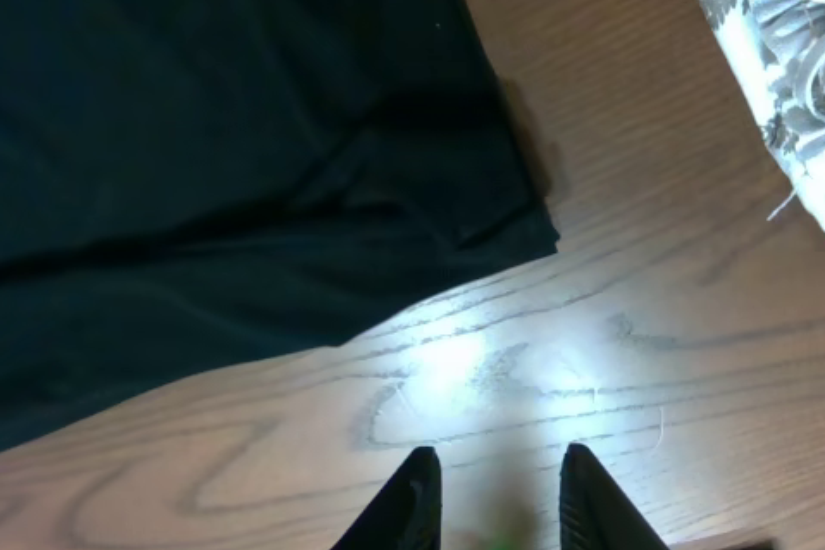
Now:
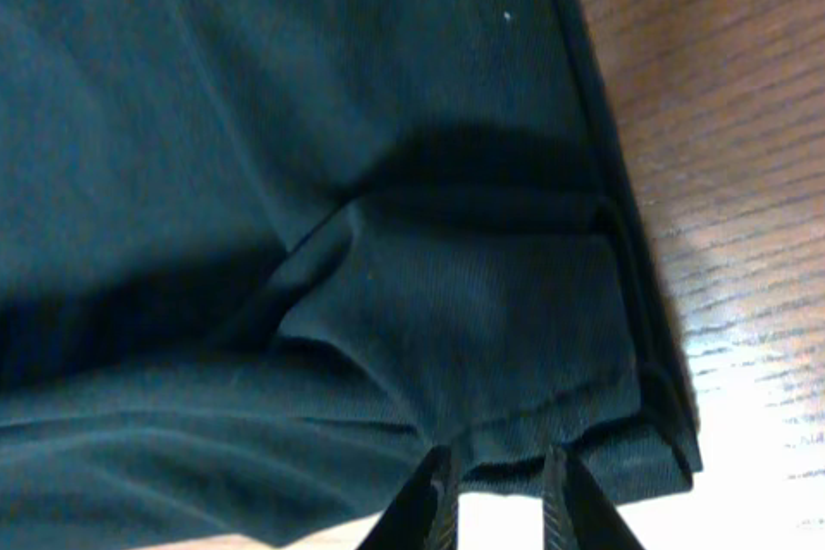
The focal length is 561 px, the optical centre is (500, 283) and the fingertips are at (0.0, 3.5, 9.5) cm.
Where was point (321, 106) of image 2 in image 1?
[339, 77]
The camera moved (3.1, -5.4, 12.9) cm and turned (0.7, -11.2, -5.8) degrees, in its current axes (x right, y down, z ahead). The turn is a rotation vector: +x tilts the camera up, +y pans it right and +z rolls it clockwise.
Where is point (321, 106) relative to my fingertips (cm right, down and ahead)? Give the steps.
Same point in image 1: (339, 77)
Lens distortion: small
Without the rotation = (339, 77) rotated by (-0.7, 11.2, 5.8) degrees = (473, 82)
Parallax in x = 473 - 321 = 152 px
Pixels from centre = 473 - 500 = -27 px
Depth = (focal length * move right - pixels from centre * move ahead) / parallax = (561 * 3.1 - (-27) * 12.9) / 152 = (1739.1 - (-348.3)) / 152 = 2087.4 / 152 = 13.7 cm
Right of the camera = (x - centre x) * depth / focal length = (321 - 500) * 13.7 / 561 = -4.4 cm
Down from the camera = (y - centre y) * depth / focal length = (106 - 283) * 13.7 / 561 = -4.3 cm
Offset = (right, down, depth) - fingertips = (-4.4, -4.3, 13.7) - (0.0, 3.5, 9.5) = (-4.4, -7.8, 4.2) cm
Between the fingers? no
